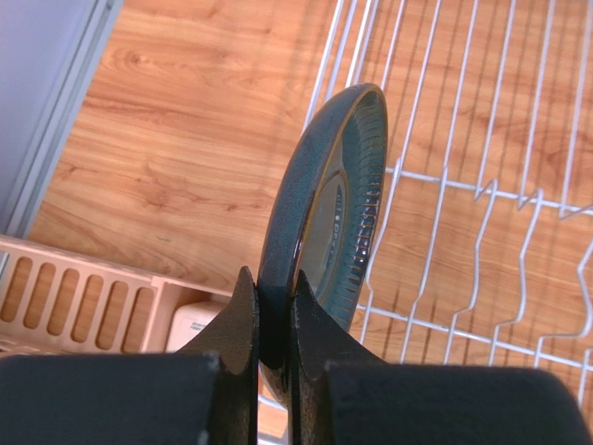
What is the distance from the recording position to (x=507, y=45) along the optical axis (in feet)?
1.169

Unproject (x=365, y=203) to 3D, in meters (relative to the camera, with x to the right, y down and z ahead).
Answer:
(0.036, -0.010, 0.213)

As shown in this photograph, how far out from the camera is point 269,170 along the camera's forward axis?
0.352 m

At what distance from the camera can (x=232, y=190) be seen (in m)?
0.351

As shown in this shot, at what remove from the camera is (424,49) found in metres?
0.362

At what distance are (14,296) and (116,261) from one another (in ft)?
0.326

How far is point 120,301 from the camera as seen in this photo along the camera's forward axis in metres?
0.339

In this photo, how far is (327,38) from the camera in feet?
1.219

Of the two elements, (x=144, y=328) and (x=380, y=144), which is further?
(x=144, y=328)

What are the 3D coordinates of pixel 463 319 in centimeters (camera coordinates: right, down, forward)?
(13.0, 7.5, 31.5)

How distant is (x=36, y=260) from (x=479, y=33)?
17.46 inches

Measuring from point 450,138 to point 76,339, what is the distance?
0.362 metres

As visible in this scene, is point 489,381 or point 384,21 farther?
point 384,21

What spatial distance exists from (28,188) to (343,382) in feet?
1.474

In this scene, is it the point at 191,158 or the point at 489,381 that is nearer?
the point at 489,381

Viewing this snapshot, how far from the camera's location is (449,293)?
320 mm

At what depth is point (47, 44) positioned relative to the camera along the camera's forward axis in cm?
41.9

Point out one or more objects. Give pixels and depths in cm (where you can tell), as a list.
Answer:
- tines (487, 190): 33.3 cm
- dark grey plate (325, 185)
